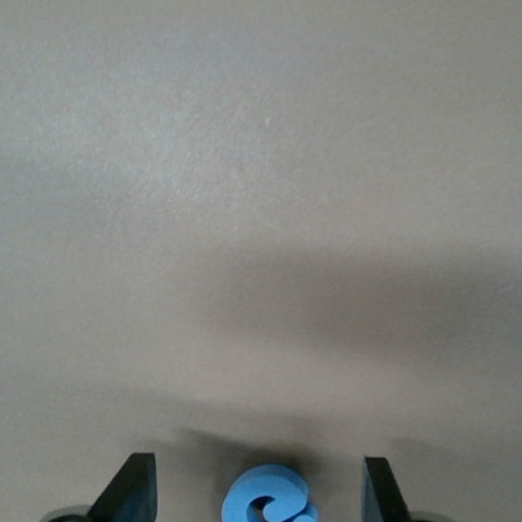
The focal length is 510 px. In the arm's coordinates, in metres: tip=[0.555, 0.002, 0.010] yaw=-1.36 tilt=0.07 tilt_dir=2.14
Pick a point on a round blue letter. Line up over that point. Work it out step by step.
Round blue letter: at (269, 513)
Spot straight below the gripper: (261, 480)
Error right in the image: about 0.003 m
Error up in the image: about -0.012 m
Image right, in the arm's axes = (cos(yaw), sin(yaw)) = (cos(-1.36), sin(-1.36)) = (0.209, -0.978)
Image up, in the arm's axes = (-sin(yaw), cos(yaw)) = (0.978, 0.209)
Move = error right * image right + error up * image up = 0.003 * (0.209, -0.978) + (-0.012) * (0.978, 0.209) = (-0.011, -0.005) m
Target = tip + move = (0.555, 0.002) + (-0.011, -0.005) = (0.544, -0.003) m
Distance to move = sqrt((-0.011)^2 + (-0.005)^2) = 0.012 m
Lined up already (within 0.02 m)? 0.012 < 0.02, so yes
